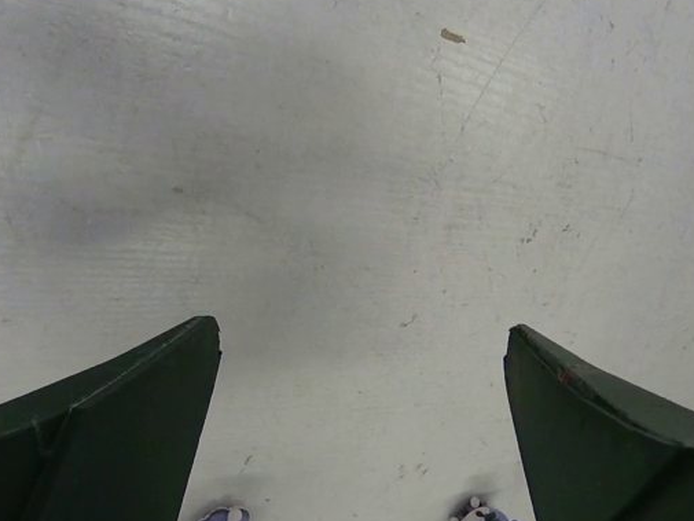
[request] Estimate the distance from the camera to point (231, 479).
[reply] Around 0.257 m.
[request] Compare the depth of point (635, 15) and point (172, 158). Which is farther?
[reply] Point (635, 15).
[request] Point (566, 228) or point (48, 98), which one's closer?
[reply] Point (48, 98).
[request] From this vantage point, how far off is point (608, 520)?
[reply] Around 0.079 m.
[request] What's the range from the camera to point (201, 85)?
[reply] Around 0.187 m.
[request] How far apart are point (635, 15) and point (172, 158) in real space, point to point?
[reply] Around 0.225 m.
